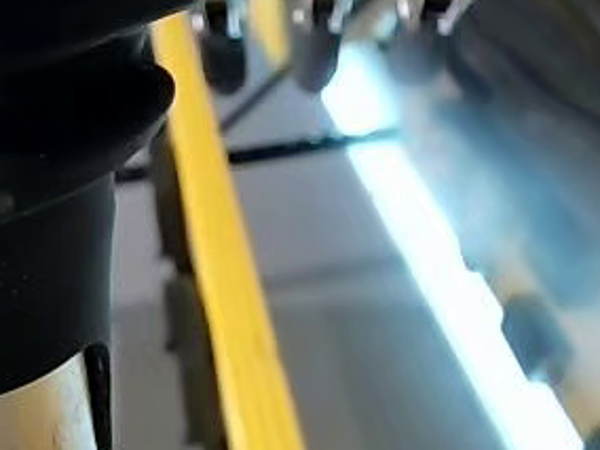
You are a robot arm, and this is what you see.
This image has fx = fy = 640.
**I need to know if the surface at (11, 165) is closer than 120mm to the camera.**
yes

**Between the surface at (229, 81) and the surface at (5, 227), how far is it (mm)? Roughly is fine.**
142mm

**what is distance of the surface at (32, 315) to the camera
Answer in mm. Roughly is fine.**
65mm

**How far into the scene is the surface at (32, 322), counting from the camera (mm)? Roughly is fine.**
66mm

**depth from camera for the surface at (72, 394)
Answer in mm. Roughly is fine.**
75mm

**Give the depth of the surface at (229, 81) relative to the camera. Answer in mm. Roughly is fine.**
193mm

